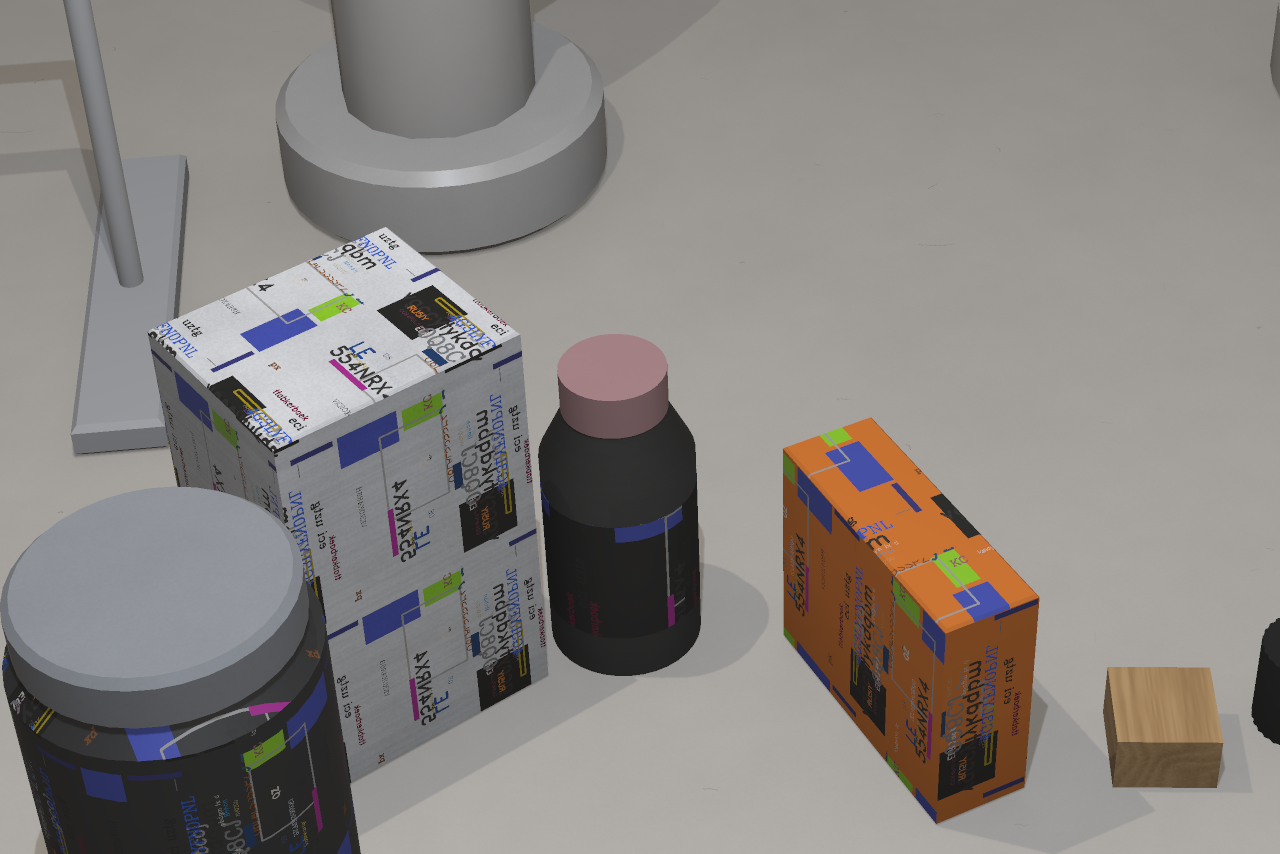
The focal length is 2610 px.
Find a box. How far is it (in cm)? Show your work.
Position in the image: (908, 618)
Endpoints: (783, 457), (1026, 758)
Apparent size = √((1026 - 783)² + (758 - 457)²) = 387 px
True size ≈ 10.5 cm
Distance = focal length × true size / apparent size = 2610 × 10.5 / 387 = 70.8 cm
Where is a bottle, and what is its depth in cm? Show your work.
Position in the image: (620, 511)
Endpoints: (542, 508), (697, 501)
Apparent size = √((697 - 542)² + (508 - 501)²) = 155 px
True size ≈ 4.3 cm
Distance = focal length × true size / apparent size = 2610 × 4.3 / 155 = 72.4 cm
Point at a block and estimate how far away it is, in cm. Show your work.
Position in the image: (1162, 727)
Endpoints: (1163, 667), (1163, 787)
Apparent size = 787 - 667 = 120 px
True size ≈ 3.3 cm
Distance = focal length × true size / apparent size = 2610 × 3.3 / 120 = 71.8 cm
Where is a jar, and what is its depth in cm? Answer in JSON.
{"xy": [175, 682], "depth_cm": 55.0}
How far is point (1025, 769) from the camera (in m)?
0.709
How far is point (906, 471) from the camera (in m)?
0.709
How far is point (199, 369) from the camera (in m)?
0.669
